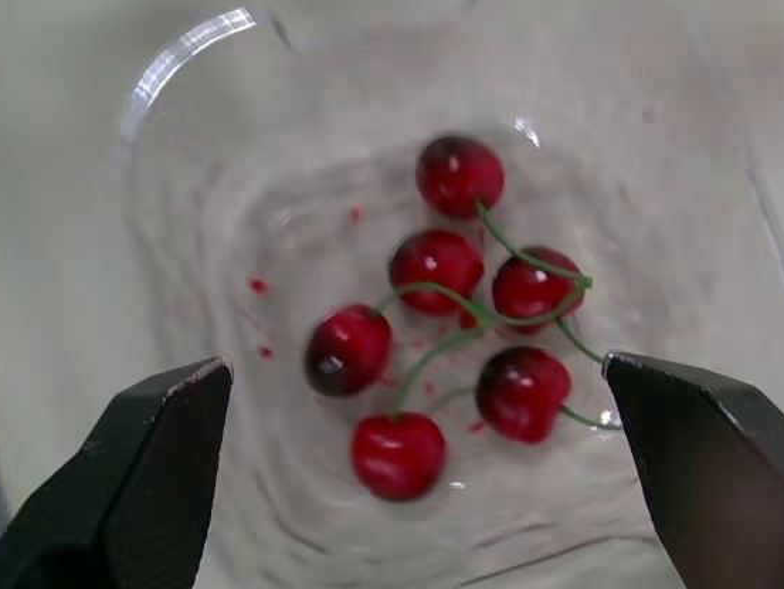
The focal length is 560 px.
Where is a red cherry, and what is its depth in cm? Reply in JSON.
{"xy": [396, 454], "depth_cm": 17.8}
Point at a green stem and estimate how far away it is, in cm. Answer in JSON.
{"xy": [586, 281], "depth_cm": 18.2}
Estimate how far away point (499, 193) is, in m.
0.191
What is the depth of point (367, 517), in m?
0.192
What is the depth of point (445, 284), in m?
0.181
